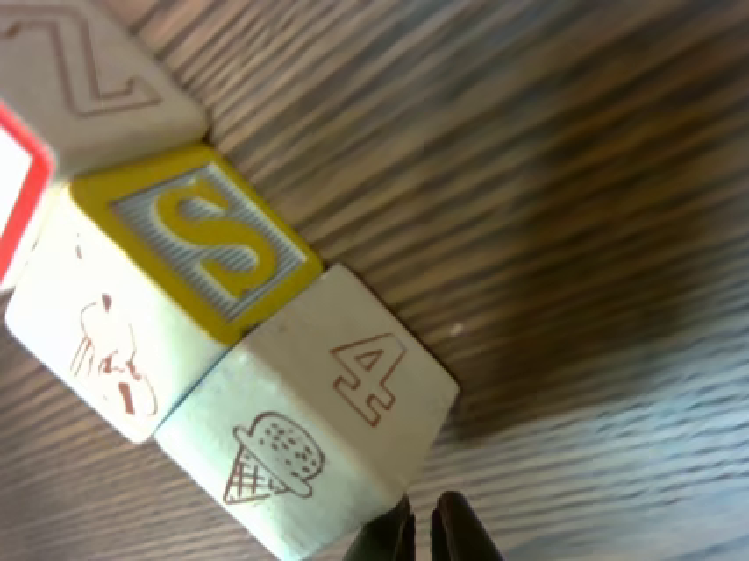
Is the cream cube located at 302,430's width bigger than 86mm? no
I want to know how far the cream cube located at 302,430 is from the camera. Around 7.9cm.
